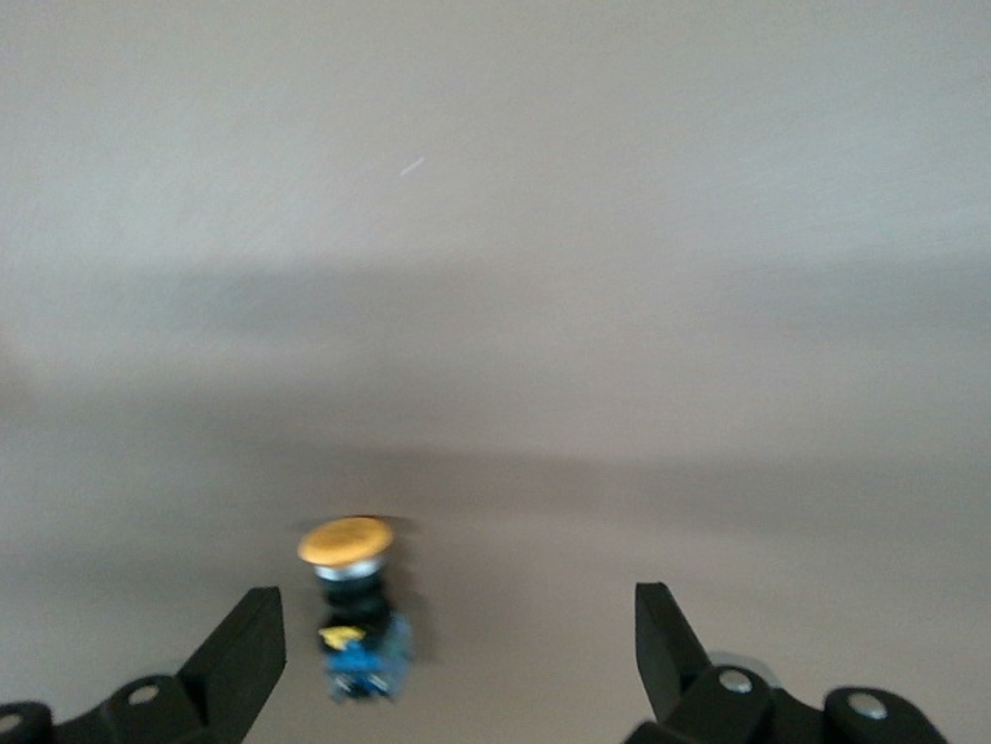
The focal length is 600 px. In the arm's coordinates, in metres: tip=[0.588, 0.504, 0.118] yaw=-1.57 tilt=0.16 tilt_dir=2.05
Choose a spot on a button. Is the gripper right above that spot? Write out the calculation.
Button: pixel (353, 613)
Where the gripper would land: (507, 459)
Error right in the image ≈ -0.065 m
Error up in the image ≈ -0.063 m
Image right, in the arm's axes = (cos(yaw), sin(yaw)) = (cos(-1.57), sin(-1.57)) = (0.001, -1.000)
Image up, in the arm's axes = (-sin(yaw), cos(yaw)) = (1.000, 0.001)
Move = error right × image right + error up × image up = -0.065 × (0.001, -1.000) + (-0.063) × (1.000, 0.001) = (-0.063, 0.065) m
Target = tip + move = (0.588, 0.504) + (-0.063, 0.065) = (0.525, 0.569) m
Length of the move = √((-0.063)² + 0.065²) = 0.091 m
Lined up (within 0.02 m)? 0.091 ≥ 0.02, so no
